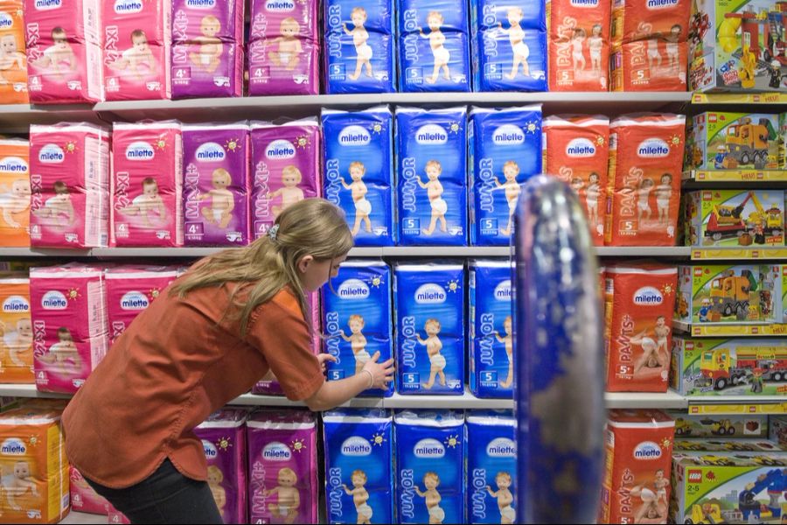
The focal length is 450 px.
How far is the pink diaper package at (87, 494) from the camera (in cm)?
196.5
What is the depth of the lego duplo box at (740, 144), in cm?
182.2
